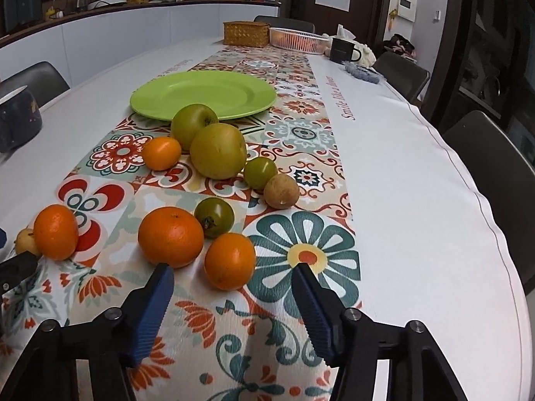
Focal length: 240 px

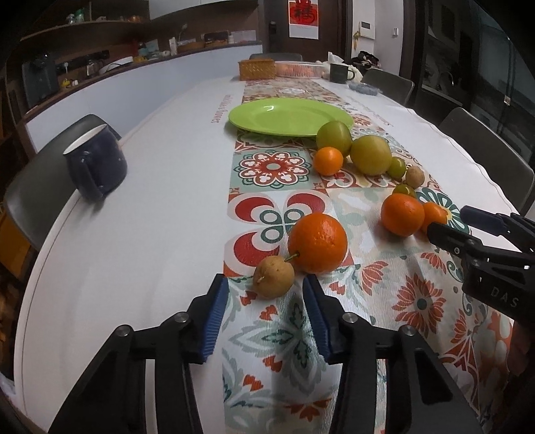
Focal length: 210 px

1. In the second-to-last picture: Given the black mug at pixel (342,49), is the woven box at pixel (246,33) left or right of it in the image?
left
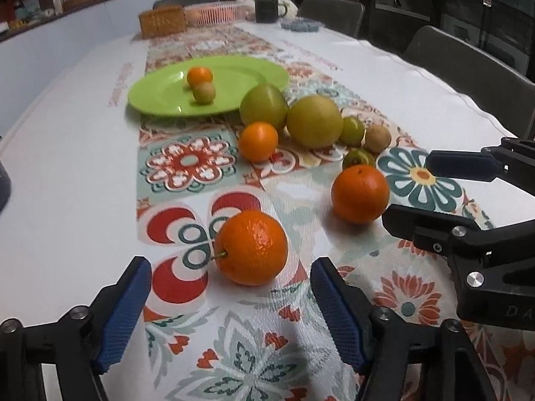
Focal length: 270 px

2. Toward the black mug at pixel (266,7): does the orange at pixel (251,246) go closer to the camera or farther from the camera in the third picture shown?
farther
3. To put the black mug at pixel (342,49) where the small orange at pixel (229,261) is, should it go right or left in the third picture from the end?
left
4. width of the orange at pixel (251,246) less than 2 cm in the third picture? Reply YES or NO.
NO
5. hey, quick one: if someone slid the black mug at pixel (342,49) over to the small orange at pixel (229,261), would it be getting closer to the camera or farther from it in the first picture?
closer
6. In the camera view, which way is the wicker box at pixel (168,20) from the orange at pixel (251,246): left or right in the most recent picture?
left
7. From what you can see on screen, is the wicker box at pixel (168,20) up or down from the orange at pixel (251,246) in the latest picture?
up
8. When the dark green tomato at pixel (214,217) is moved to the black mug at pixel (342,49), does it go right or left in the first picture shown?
right
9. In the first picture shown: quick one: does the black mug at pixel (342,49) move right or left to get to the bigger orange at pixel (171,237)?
left
